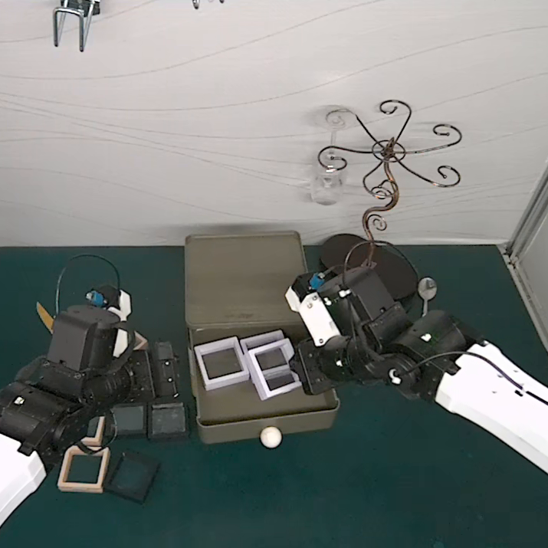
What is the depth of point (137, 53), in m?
0.923
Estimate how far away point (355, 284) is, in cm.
58.6
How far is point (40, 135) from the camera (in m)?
1.034
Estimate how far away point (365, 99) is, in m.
1.007
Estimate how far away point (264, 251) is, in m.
0.940
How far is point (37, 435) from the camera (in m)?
0.508
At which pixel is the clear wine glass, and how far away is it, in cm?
(333, 120), 97.4 cm
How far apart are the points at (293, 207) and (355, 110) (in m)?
0.238
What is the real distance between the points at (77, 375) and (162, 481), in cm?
41.4
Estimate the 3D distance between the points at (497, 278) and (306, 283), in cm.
69.3
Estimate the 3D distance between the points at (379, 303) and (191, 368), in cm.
33.9
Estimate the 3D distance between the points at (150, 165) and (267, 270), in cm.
35.7
